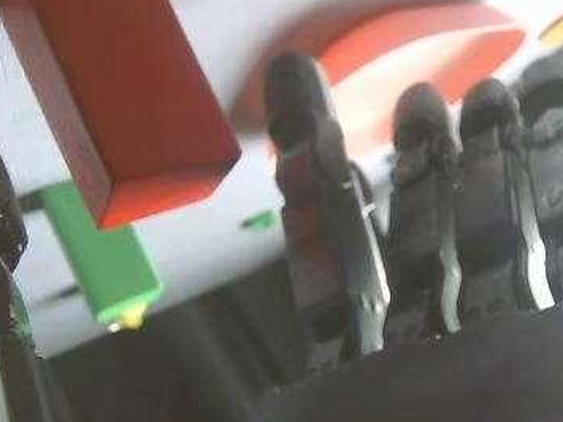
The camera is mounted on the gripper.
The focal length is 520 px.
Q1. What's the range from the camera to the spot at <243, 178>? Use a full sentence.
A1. The camera is separated from the spot at <243, 178> by 35.2 centimetres.

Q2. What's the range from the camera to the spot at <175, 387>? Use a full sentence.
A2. The camera is separated from the spot at <175, 387> by 76.2 centimetres.

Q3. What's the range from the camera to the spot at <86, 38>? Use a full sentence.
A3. The camera is separated from the spot at <86, 38> by 11.8 centimetres.

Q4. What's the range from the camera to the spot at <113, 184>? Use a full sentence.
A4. The camera is separated from the spot at <113, 184> by 10.9 centimetres.

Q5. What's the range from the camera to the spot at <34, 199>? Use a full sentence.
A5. The camera is separated from the spot at <34, 199> by 25.1 centimetres.

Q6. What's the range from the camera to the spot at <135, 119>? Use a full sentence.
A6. The camera is separated from the spot at <135, 119> by 11.4 centimetres.

